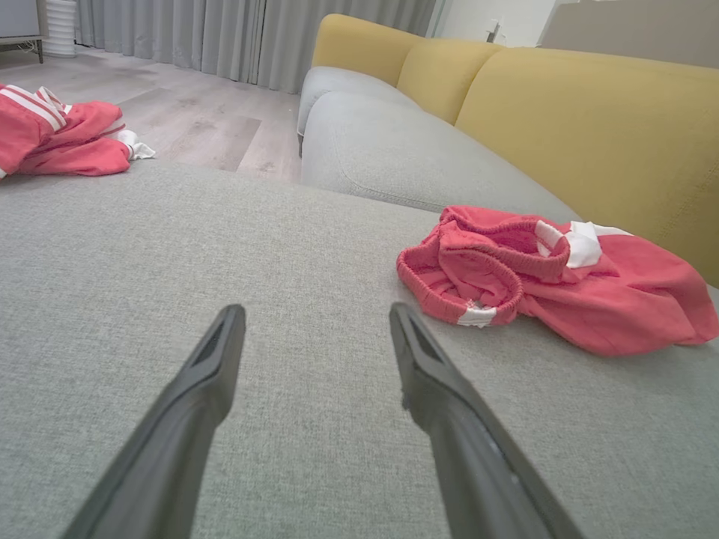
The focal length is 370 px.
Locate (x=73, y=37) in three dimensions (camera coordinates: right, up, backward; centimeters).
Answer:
(-206.3, 170.2, -241.9)

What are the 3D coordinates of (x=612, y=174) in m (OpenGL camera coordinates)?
(0.540, 0.203, -0.846)

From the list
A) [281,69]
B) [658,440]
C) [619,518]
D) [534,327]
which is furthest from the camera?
[281,69]

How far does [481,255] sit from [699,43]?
1282mm

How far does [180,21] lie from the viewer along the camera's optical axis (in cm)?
302.4

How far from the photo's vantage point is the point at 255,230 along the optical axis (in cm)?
30.4

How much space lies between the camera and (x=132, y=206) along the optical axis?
28.7 cm

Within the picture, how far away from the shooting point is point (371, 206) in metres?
0.43

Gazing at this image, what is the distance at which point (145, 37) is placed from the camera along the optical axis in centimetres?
303.8

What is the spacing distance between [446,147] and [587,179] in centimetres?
32.9

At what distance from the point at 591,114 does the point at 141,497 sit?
1.14 meters

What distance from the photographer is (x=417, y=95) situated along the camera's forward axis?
2.18m

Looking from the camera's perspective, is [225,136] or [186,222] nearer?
[186,222]

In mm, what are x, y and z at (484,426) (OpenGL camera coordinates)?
(23, -29, -69)

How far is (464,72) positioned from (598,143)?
3.138ft

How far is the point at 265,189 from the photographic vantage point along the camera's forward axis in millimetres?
400

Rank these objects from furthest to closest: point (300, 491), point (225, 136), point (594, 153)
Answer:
point (225, 136) > point (594, 153) > point (300, 491)

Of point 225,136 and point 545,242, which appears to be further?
point 225,136

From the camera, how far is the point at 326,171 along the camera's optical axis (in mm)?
747

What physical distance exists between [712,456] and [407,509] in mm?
220

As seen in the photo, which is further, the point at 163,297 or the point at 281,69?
the point at 281,69

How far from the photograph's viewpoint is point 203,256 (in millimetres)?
254

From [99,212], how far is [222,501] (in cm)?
24.3
